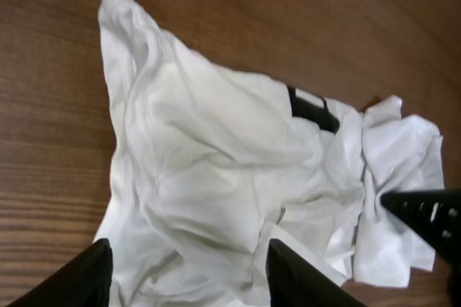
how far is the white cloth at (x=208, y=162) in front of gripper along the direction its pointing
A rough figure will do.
12 centimeters
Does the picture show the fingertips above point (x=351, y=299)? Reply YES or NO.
YES
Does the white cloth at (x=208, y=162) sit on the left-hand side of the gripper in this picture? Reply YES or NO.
NO
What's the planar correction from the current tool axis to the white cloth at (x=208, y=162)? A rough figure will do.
right 1 centimeter / down 3 centimeters
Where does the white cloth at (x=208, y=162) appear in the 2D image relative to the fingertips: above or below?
above
